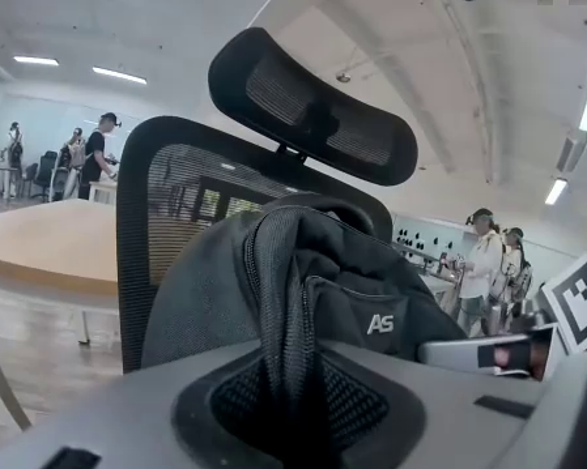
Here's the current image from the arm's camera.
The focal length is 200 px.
Prompt: Which one is less deep in the scene, the spot at (405, 109) or the spot at (179, 110)? Answer in a sentence.
Response: The nearer one is the spot at (405, 109).

Prompt: how much further back is the spot at (447, 88) compared to the spot at (378, 179)
Tell me briefly.
Response: 1.93 m more distance.

Prompt: For the spot at (184, 111) and the spot at (284, 153), how much farther from the camera is the first? Tell me briefly.
Response: Just about 3.94 m.

Prompt: Say the depth of the spot at (327, 150). Tell me briefly.
Response: About 0.30 m.

Prompt: Estimate the distance that separates the spot at (179, 110) and the spot at (447, 88). Answer in a sentence.
Response: I'd say 5.73 m.

Prompt: Find the real distance, not the image one, between the spot at (405, 109) and the spot at (378, 179). Answer in a sentence.
Response: My estimate is 4.22 m.

